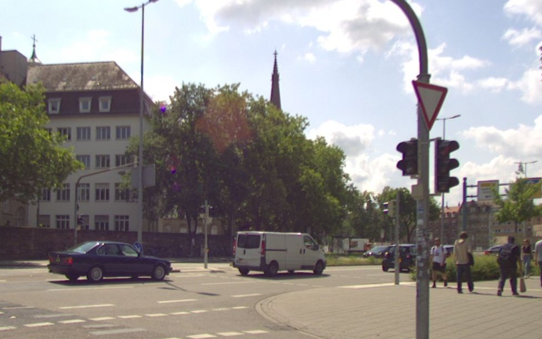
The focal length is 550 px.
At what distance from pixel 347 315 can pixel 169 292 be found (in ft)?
25.0

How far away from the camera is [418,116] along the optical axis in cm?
902

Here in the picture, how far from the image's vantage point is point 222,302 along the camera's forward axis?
16.4 metres

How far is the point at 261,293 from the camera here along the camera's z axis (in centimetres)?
2043

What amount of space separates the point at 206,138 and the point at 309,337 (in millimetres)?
43981

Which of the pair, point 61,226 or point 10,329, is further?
point 61,226

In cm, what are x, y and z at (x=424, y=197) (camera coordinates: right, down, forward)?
(234, 45, 912)

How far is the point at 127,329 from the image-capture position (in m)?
9.83

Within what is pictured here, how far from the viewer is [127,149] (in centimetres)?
6001

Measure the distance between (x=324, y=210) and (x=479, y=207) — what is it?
21826mm

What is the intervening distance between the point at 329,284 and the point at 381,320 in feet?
45.7

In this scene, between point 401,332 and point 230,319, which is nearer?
point 401,332

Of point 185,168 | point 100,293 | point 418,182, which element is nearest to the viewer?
point 418,182

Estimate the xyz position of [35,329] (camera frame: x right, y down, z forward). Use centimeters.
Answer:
(-425, 280, 934)

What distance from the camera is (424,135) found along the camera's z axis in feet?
29.8

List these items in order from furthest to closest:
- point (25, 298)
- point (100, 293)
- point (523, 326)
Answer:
point (100, 293)
point (25, 298)
point (523, 326)

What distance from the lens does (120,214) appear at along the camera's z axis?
58992 mm

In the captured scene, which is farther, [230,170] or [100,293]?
[230,170]

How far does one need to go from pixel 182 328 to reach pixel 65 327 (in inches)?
92.0

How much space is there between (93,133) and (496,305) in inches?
2051

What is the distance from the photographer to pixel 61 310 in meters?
12.5

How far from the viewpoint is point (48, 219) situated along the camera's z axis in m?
59.1

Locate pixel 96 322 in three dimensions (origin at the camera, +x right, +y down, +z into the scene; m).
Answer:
(-3.53, 3.02, 10.71)
